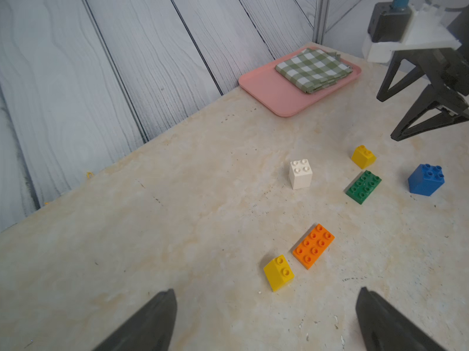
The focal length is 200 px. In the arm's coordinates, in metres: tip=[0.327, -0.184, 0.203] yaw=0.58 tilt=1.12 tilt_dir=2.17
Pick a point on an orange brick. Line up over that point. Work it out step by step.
Orange brick: at (319, 239)
Where the gripper would land: (267, 323)
Gap right in the picture ≈ 0.082 m
Gap up in the picture ≈ 0.097 m
Picture right, in the arm's axes = (cos(yaw), sin(yaw)) = (cos(0.58), sin(0.58)) = (0.836, 0.548)
Picture up, in the arm's axes = (-sin(yaw), cos(yaw)) = (-0.548, 0.836)
Move = gap right × picture right + gap up × picture up = 0.082 × (0.836, 0.548) + 0.097 × (-0.548, 0.836) = (0.015, 0.126) m
New position = tip + move = (0.327, -0.184) + (0.015, 0.126) = (0.342, -0.058) m
Distance to move = √(0.015² + 0.126²) = 0.127 m
Lined up before moving (within 0.02 m)? 0.127 ≥ 0.02, so no
